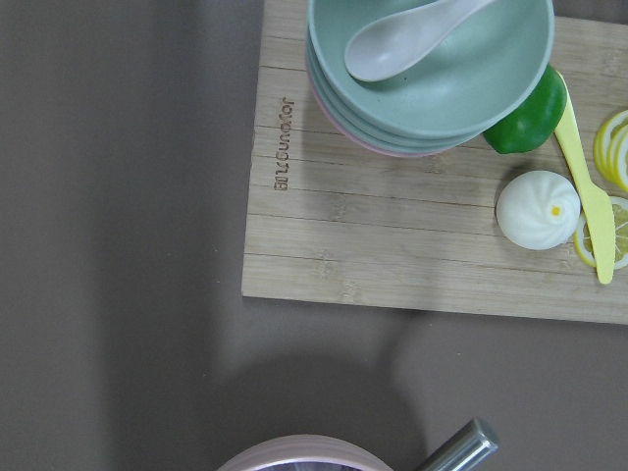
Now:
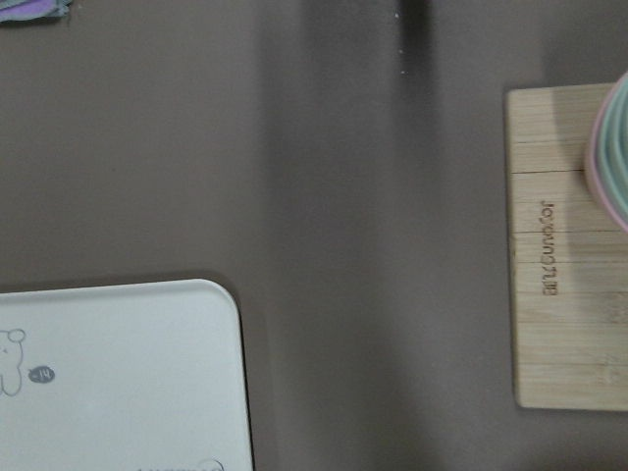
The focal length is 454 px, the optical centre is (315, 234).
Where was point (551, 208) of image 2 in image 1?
[291, 106]
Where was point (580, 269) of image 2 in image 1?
[309, 168]
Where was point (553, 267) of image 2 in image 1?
[286, 163]
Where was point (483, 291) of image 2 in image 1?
[225, 184]
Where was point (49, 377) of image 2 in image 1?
out of view
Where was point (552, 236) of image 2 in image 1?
[289, 134]
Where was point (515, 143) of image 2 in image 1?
[265, 37]
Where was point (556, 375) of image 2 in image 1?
[277, 266]
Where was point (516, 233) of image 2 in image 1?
[257, 126]
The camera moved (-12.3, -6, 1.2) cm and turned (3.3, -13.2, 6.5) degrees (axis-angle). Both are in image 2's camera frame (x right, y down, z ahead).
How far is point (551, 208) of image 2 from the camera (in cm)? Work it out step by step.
Same point in image 1: (291, 106)
Lens distortion: small
Without the rotation = (291, 106) rotated by (-3.3, 13.2, -6.5) degrees = (383, 130)
Parallax in x = 383 - 551 = -168 px
Pixels from centre = 383 - 315 = 68 px
Depth = (focal length * move right - pixels from centre * move ahead) / parallax = (454 * (-12.3) - 68 * 1.2) / (-168) = (-5584.2 - 81.6) / (-168) = -5665.8 / (-168) = 33.7 cm
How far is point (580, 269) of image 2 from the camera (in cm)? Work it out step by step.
Same point in image 1: (309, 168)
Lens distortion: small
Without the rotation = (309, 168) rotated by (-3.3, 13.2, -6.5) degrees = (408, 189)
Parallax in x = 408 - 580 = -172 px
Pixels from centre = 408 - 315 = 93 px
Depth = (focal length * move right - pixels from centre * move ahead) / parallax = (454 * (-12.3) - 93 * 1.2) / (-172) = (-5584.2 - 111.6) / (-172) = -5695.8 / (-172) = 33.1 cm
